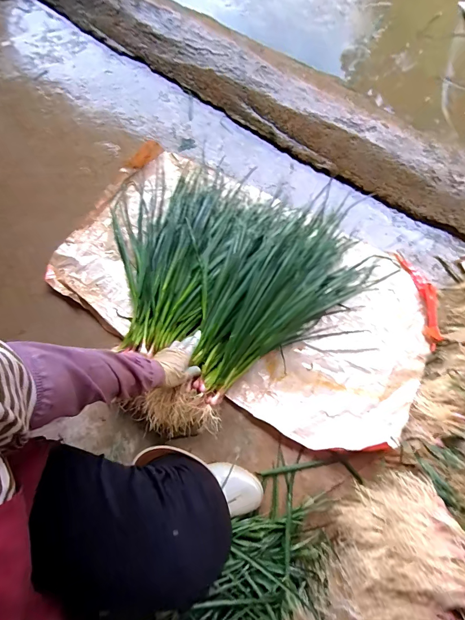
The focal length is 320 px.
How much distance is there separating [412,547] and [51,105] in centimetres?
136.5

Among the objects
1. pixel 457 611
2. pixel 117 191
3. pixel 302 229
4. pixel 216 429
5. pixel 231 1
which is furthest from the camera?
pixel 231 1

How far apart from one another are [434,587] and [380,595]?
3.16 inches

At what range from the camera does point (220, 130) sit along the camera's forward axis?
3.191 ft

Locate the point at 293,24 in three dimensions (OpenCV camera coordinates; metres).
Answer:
(0.225, -1.063, 1.187)

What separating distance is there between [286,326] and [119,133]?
785mm

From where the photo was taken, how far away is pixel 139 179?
0.92 m

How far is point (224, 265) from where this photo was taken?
2.535 feet

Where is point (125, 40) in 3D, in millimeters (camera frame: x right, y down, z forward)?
(-364, -913, 1054)

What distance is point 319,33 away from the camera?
1.20 meters

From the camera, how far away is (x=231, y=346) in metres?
0.70

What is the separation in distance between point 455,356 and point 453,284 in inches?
8.25

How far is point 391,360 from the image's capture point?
0.78 meters

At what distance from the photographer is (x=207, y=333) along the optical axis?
0.71 m

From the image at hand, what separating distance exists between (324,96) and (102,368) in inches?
39.83

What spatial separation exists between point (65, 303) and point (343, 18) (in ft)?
4.63

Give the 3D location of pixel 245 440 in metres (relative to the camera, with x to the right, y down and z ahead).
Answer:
(0.026, 0.289, 0.728)

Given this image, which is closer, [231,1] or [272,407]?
[272,407]

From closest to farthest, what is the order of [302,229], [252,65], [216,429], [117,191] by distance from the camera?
1. [216,429]
2. [302,229]
3. [117,191]
4. [252,65]

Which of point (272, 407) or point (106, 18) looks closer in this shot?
point (272, 407)

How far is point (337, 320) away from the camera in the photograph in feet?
2.67

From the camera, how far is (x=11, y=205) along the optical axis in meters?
0.94
